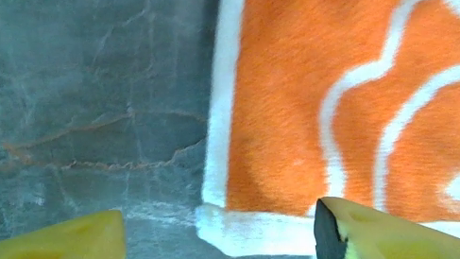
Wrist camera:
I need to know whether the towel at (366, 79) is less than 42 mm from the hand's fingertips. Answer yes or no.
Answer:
No.
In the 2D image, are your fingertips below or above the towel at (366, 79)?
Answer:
Below.
